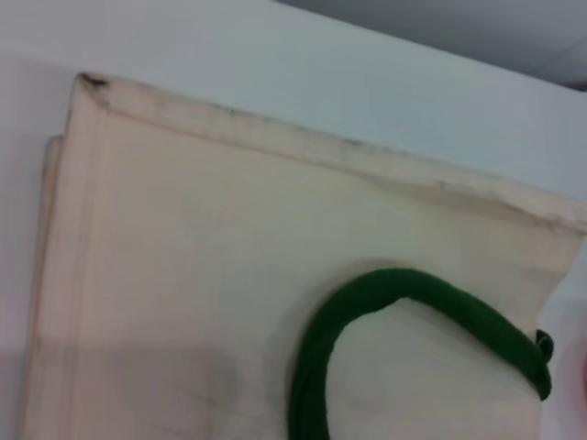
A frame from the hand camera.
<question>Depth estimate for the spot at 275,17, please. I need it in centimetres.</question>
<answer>about 33.2 centimetres</answer>
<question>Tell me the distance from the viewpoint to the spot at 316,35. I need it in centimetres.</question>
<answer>about 34.5 centimetres</answer>
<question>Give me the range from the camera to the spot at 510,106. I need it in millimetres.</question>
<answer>about 419 millimetres</answer>
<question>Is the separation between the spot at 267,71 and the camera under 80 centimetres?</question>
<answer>yes</answer>
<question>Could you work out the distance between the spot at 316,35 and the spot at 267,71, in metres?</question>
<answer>about 0.045 metres</answer>
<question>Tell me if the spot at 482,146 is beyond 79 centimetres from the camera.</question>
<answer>no</answer>
